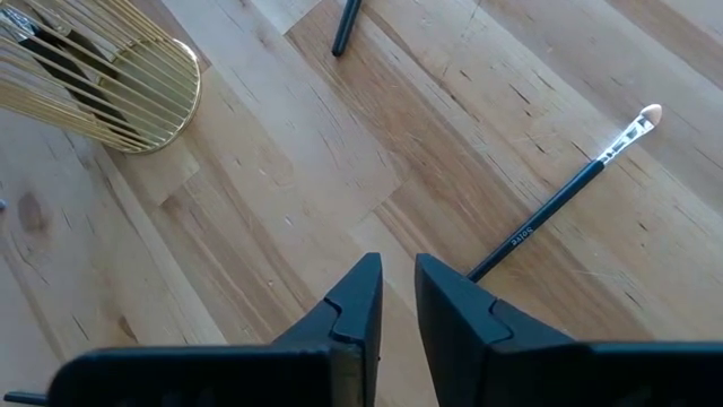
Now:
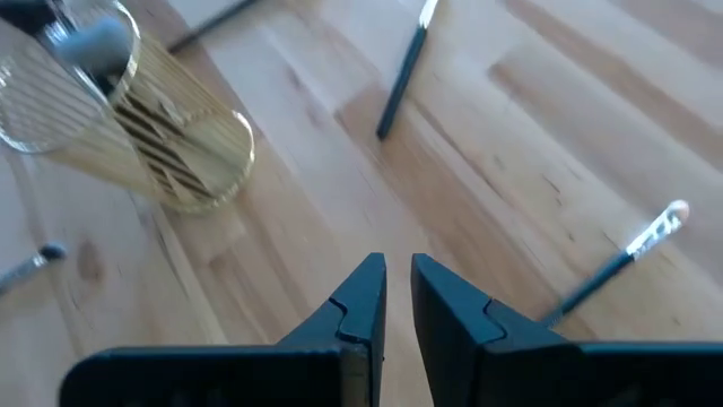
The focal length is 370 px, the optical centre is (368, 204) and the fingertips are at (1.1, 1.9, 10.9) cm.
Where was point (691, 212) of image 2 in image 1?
[664, 114]
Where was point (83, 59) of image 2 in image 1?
out of view
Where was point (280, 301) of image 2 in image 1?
[241, 237]
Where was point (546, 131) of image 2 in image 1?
[515, 38]
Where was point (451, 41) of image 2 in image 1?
out of view
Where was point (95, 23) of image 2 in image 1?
out of view
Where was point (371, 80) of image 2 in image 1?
out of view
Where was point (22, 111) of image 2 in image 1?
out of view
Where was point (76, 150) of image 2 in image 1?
out of view
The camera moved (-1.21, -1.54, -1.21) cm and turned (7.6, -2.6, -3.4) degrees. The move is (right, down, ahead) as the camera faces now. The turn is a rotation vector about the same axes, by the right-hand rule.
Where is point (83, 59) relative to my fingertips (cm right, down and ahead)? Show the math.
Same point in image 1: out of view, so can't triangulate
Depth by eye: about 15.9 cm
Right of the camera: about -12.5 cm
Down from the camera: about -6.3 cm
Offset = (right, down, depth) - fingertips = (-12.5, -6.3, 15.9) - (1.1, 1.9, 10.9) = (-13.6, -8.2, 5.0) cm
Is that point where the fingertips would close? no
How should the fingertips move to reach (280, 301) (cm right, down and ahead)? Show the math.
Same point in image 1: (241, 237)
Lens distortion: small
With the camera's turn undone = (241, 237) rotated by (-7.6, 2.6, 3.4) degrees = (254, 279)
Disparity in x = 254 - 280 = -26 px
Pixels from centre = 254 - 368 = -114 px
Depth = (focal length * move right - pixels from centre * move ahead) / disparity = (370 * (-1.21) - (-114) * (-1.21)) / (-26) = (-447.7 - 137.94) / (-26) = -585.64 / (-26) = 22.5 cm
Right of the camera = (x - centre x) * depth / focal length = (280 - 368) * 22.5 / 370 = -5.4 cm
Down from the camera = (y - centre y) * depth / focal length = (301 - 204) * 22.5 / 370 = 5.9 cm
Offset = (right, down, depth) - fingertips = (-5.4, 5.9, 22.5) - (1.1, 1.9, 10.9) = (-6.5, 4.0, 11.6) cm
Is that point where the fingertips would close? no
